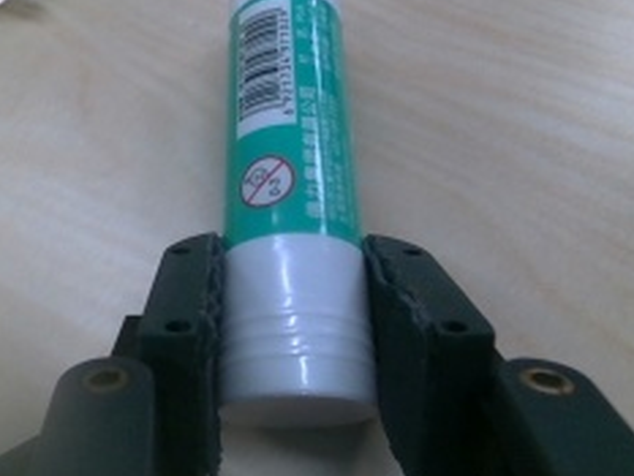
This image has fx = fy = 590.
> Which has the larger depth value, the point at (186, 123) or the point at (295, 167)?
The point at (186, 123).
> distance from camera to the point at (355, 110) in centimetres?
14.1 cm.
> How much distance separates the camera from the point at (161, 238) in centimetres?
12.0 cm.
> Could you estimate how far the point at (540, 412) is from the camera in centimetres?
6.6 cm.
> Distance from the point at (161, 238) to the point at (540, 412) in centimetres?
8.0 cm.
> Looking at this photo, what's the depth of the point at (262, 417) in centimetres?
9.0 cm.
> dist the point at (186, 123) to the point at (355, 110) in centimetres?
3.9 cm.
